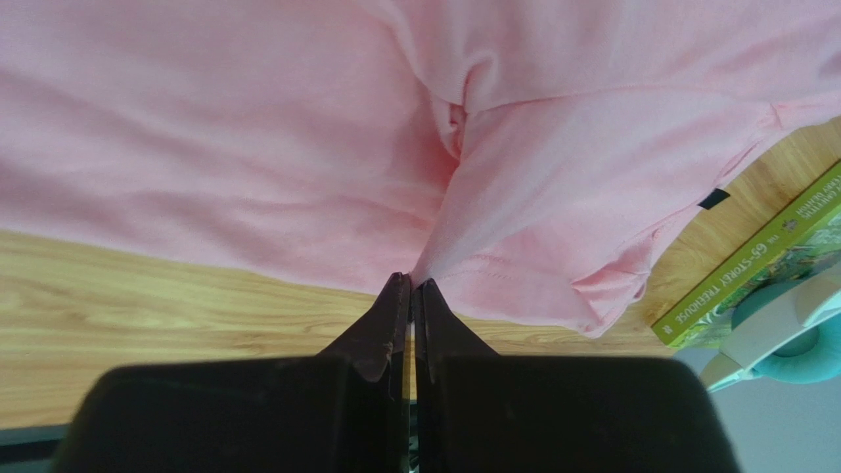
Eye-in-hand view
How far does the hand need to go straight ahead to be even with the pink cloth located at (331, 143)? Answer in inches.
1.5 inches
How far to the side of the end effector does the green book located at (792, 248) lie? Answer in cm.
29.7 centimeters right
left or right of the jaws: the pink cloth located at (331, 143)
left
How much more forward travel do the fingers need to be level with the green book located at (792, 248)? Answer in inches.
4.7 inches
